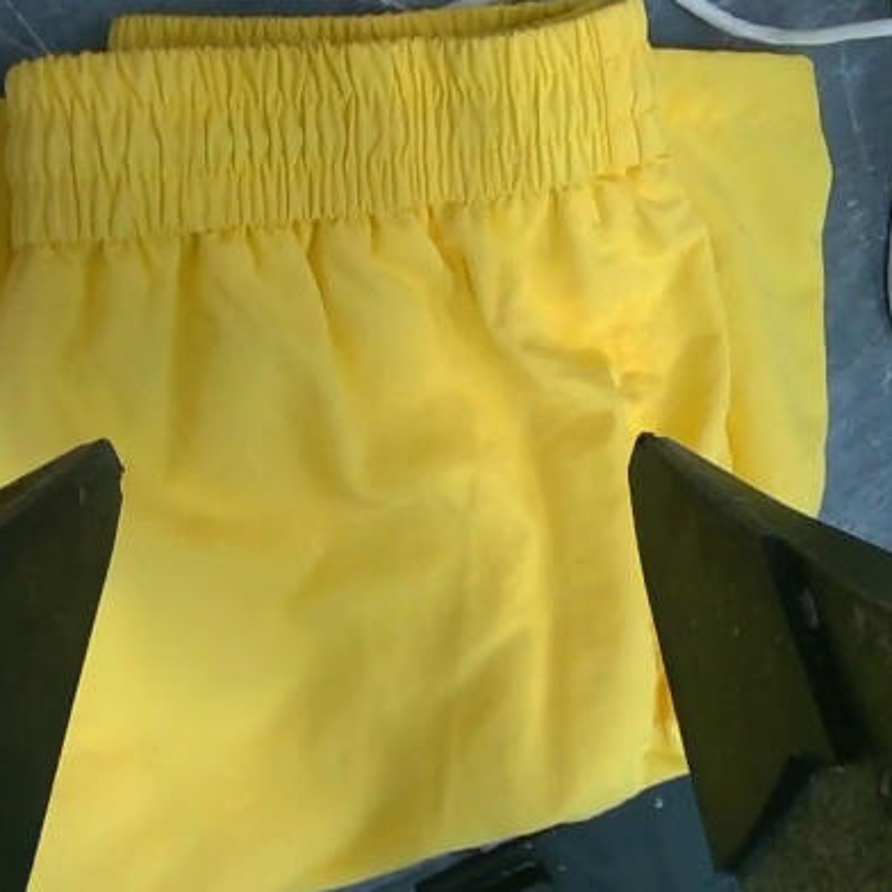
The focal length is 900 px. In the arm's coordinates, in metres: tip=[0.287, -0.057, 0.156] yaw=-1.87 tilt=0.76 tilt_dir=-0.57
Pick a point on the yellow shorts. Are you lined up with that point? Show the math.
Yellow shorts: at (372, 326)
Where the gripper would land if it went straight down: (284, 355)
Gap right in the picture ≈ 0.027 m
Gap up in the picture ≈ 0.006 m
Picture right, in the arm's axes = (cos(yaw), sin(yaw)) = (cos(-1.87), sin(-1.87)) = (-0.295, -0.956)
Picture up, in the arm's axes = (-sin(yaw), cos(yaw)) = (0.956, -0.295)
Move = gap right * picture right + gap up * picture up = 0.027 * (-0.295, -0.956) + 0.006 * (0.956, -0.295) = (-0.002, -0.028) m
New position = tip + move = (0.287, -0.057) + (-0.002, -0.028) = (0.285, -0.085) m
Length of the move = sqrt((-0.002)^2 + (-0.028)^2) = 0.028 m
Lined up (within 0.02 m)? 0.028 >= 0.02, so no
